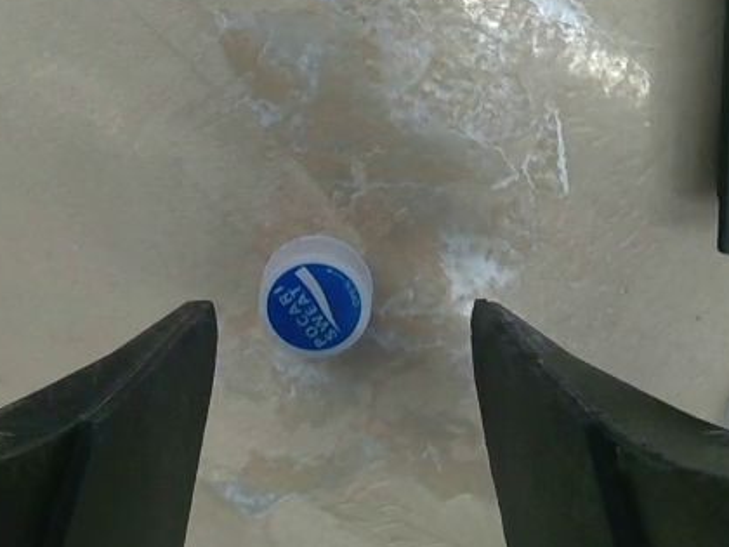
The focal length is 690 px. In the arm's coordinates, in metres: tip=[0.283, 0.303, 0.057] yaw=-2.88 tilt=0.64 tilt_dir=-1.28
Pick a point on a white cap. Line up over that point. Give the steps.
White cap: at (318, 283)
Going straight down, the gripper lands at: (345, 281)
Offset right in the image ≈ -0.008 m
Offset up in the image ≈ -0.001 m
Image right, in the arm's axes = (cos(yaw), sin(yaw)) = (cos(-2.88), sin(-2.88)) = (-0.966, -0.259)
Image up, in the arm's axes = (-sin(yaw), cos(yaw)) = (0.259, -0.966)
Move = offset right × image right + offset up × image up = -0.008 × (-0.966, -0.259) + (-0.001) × (0.259, -0.966) = (0.007, 0.003) m
Target = tip + move = (0.283, 0.303) + (0.007, 0.003) = (0.290, 0.306) m
Length of the move = √(0.007² + 0.003²) = 0.008 m
Lined up already (within 0.02 m)? 0.008 < 0.02, so yes
